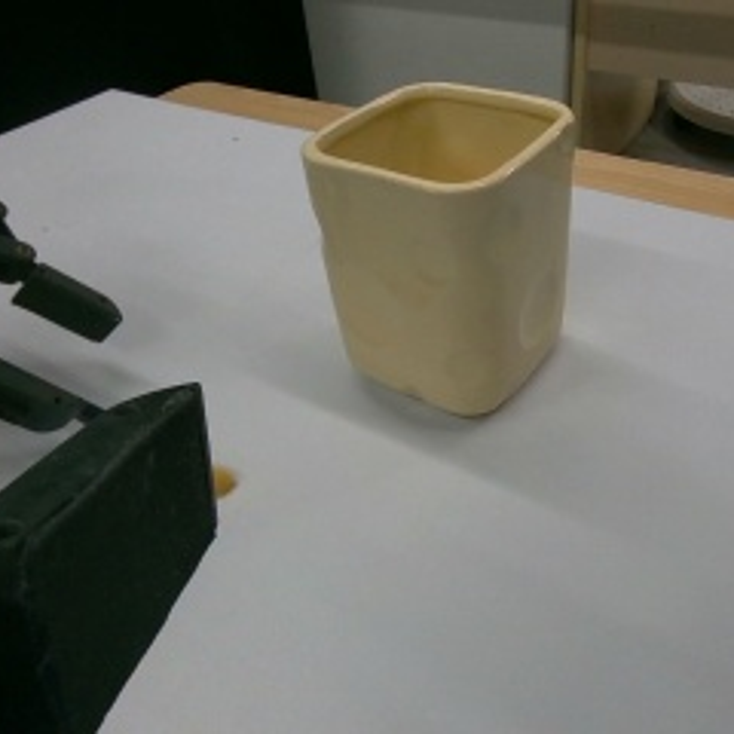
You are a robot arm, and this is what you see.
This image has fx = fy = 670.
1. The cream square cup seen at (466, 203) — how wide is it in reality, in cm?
9.5
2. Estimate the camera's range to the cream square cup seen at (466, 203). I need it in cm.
21.0
